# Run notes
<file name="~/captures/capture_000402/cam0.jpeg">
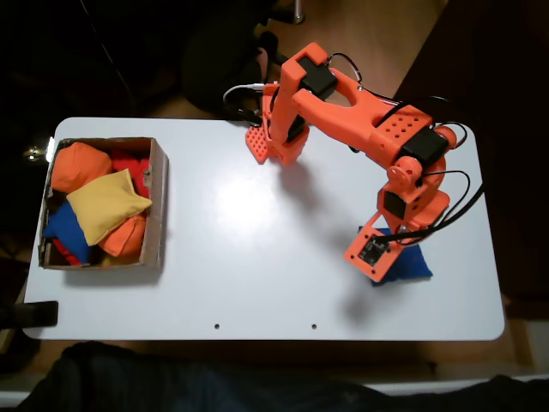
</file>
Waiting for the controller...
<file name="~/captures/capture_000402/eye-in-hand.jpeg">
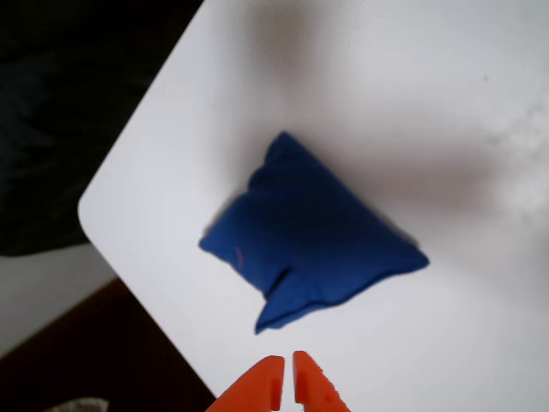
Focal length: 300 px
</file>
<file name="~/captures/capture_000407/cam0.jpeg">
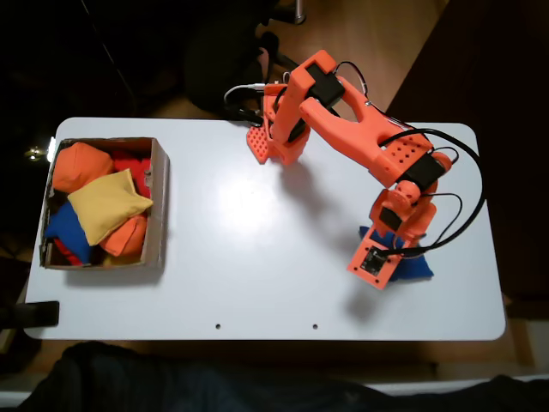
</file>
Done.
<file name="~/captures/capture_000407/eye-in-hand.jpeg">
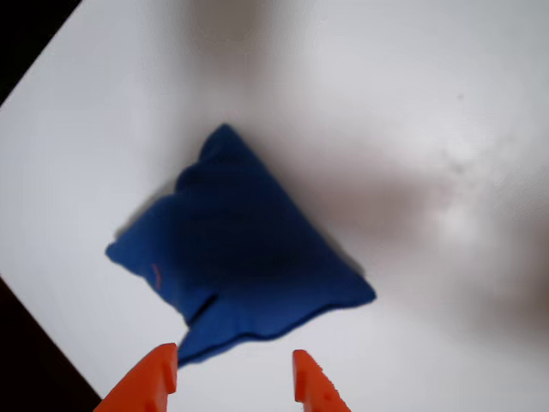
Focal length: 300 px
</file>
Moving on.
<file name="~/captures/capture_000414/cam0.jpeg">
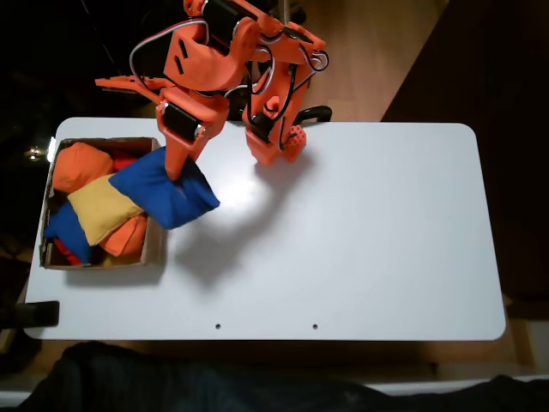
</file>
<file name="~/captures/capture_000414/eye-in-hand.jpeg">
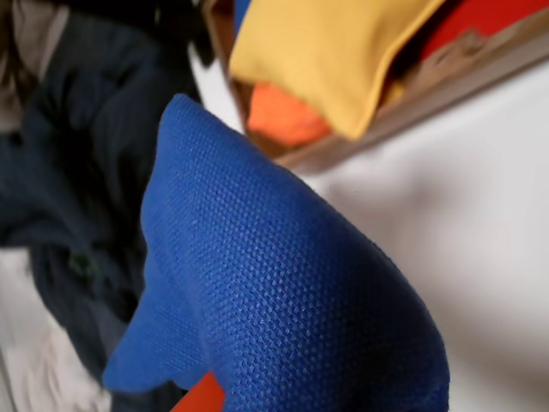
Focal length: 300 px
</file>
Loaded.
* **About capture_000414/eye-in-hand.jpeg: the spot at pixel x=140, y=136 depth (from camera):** 430 millimeters
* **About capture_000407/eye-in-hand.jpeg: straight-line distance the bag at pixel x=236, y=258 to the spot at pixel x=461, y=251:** 106 millimeters
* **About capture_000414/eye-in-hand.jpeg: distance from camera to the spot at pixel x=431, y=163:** 207 millimeters
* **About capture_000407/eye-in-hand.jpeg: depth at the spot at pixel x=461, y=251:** 140 millimeters
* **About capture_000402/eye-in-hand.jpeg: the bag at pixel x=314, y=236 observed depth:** 172 millimeters
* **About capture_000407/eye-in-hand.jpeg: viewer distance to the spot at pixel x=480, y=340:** 154 millimeters
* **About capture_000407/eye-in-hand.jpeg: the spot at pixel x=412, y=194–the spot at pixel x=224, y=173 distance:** 87 millimeters
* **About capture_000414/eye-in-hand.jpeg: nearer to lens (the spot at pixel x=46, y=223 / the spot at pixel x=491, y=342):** the spot at pixel x=491, y=342
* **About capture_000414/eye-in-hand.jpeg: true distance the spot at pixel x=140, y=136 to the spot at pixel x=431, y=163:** 381 millimeters
